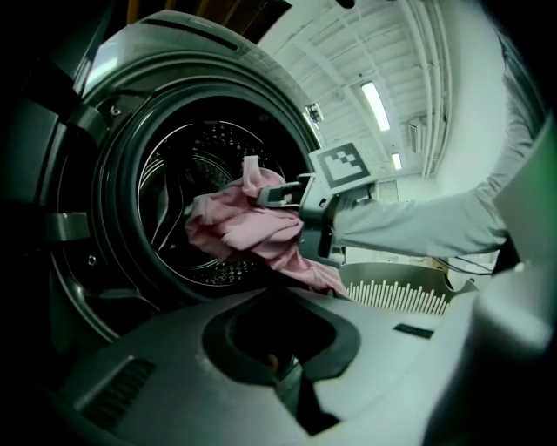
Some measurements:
What distance is the drum near [188, 174] from the camera at in centimetres? Just the number. Answer: 46.6
What distance is the surface at [388, 193] from the camera at in centimetres? Just the number. Answer: 403.2
What distance is the surface at [190, 124] from the camera at in centimetres? Just the number. Answer: 16.5
What distance is the surface at [278, 197] from the camera at in centimetres? Just the number. Answer: 18.5
What distance is the surface at [318, 244] from the camera at in centimetres? Just the number. Answer: 16.3
What distance is the surface at [308, 125] from the camera at in centimetres? Just the number. Answer: 27.9
